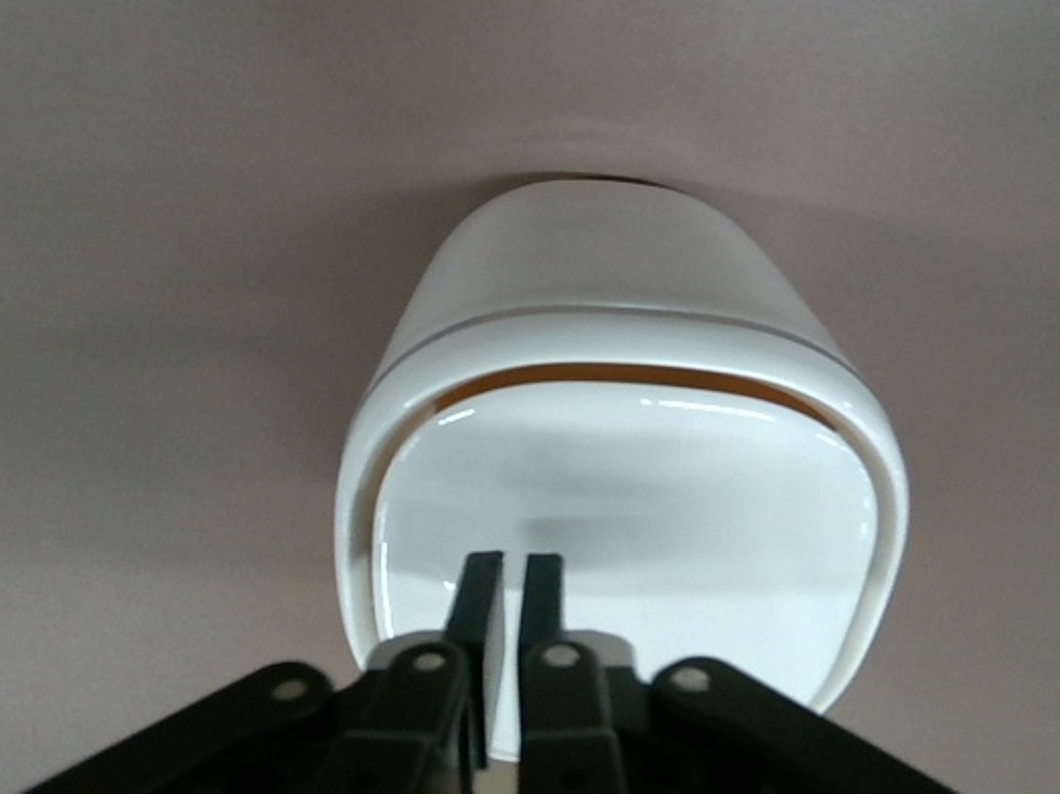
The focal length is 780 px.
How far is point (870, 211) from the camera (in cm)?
28.2
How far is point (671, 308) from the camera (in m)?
0.166
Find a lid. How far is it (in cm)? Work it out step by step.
Location: (708, 515)
Endpoints: (383, 487), (869, 565)
Span in the image = √((869 − 383)² + (565 − 487)²) = 492 px
Physical span ≈ 10.9 cm
Distance = focal length × physical span ÷ span in the image = 780 × 10.9 ÷ 492 = 17.3 cm
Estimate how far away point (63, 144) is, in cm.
27.3
